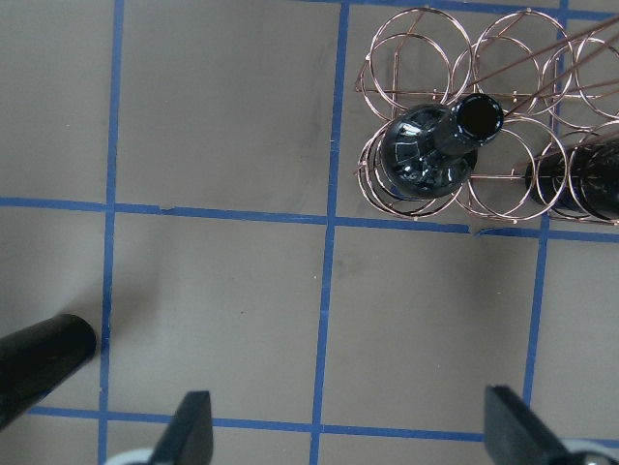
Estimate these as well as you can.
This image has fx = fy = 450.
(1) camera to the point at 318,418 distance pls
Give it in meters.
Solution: 0.512 metres
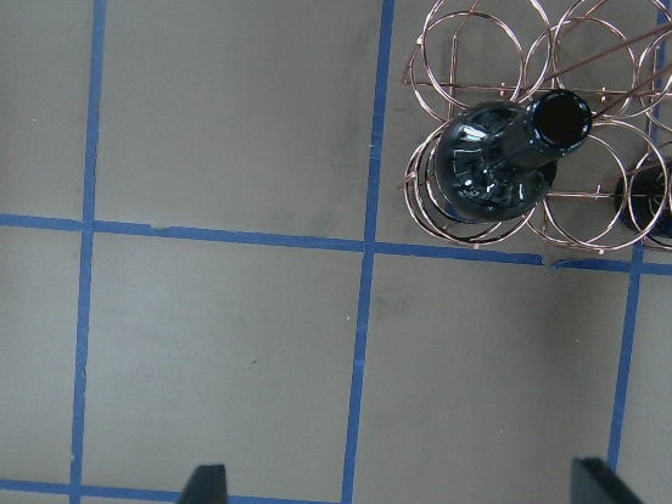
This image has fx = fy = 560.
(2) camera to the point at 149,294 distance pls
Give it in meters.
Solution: 0.499 metres
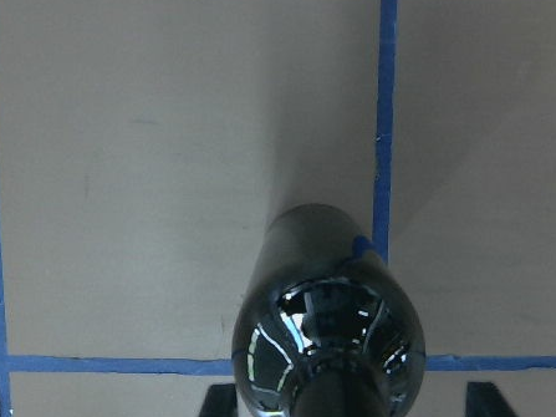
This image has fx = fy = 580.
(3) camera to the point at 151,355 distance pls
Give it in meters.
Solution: 0.374 metres
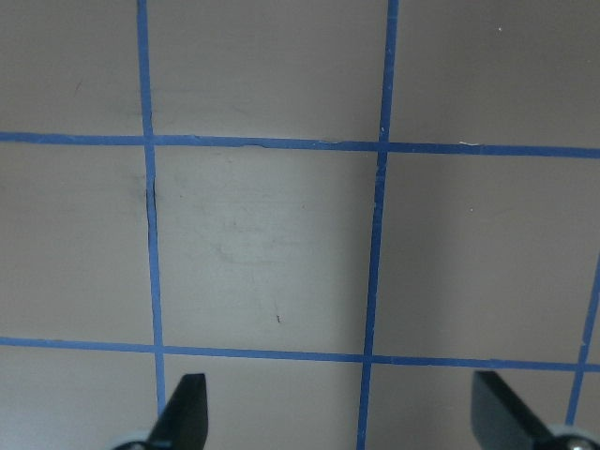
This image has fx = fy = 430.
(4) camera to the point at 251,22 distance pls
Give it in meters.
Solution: 0.417 metres
